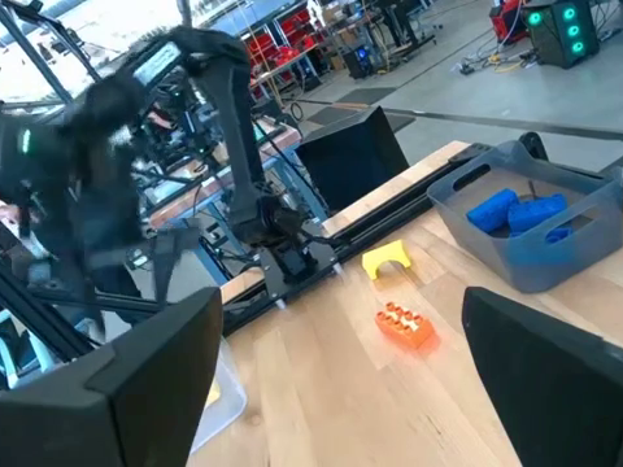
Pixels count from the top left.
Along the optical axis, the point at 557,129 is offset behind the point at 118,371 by 8.1 feet.
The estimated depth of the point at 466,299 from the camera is 0.3 feet.
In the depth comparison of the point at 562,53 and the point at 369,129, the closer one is the point at 369,129.
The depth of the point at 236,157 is 2.1 feet.
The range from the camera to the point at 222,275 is 6.8 feet.
